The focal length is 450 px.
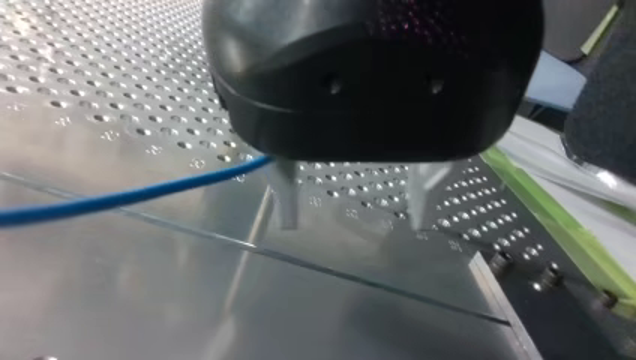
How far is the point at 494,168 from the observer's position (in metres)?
0.419

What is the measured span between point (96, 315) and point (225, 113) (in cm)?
18.4

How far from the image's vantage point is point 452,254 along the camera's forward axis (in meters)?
0.234

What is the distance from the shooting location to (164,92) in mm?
280

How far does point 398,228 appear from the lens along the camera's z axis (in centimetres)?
23.6

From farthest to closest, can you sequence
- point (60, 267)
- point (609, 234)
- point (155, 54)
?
point (609, 234), point (155, 54), point (60, 267)

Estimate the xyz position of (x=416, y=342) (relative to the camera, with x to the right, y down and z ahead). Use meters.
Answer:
(0.033, 0.053, 0.162)

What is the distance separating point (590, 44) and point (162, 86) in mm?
1252

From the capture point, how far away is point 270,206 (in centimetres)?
20.7

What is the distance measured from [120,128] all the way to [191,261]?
0.099 m

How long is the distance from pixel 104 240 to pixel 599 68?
844 millimetres

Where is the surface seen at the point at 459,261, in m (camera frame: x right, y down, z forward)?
(0.069, 0.034, 0.230)

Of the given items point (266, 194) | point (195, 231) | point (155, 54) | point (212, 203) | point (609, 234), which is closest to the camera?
point (195, 231)

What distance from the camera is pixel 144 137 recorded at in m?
0.220

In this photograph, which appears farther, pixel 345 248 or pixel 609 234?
pixel 609 234

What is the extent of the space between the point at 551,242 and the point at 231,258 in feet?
0.761

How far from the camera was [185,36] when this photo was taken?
16.50 inches

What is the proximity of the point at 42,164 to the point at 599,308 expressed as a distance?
0.885ft

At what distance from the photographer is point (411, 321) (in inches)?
6.76

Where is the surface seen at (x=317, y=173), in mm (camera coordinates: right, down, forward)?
(-3, -12, 259)

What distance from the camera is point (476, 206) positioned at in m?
0.310

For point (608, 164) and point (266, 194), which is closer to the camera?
point (266, 194)

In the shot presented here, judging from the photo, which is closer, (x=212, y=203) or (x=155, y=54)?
(x=212, y=203)
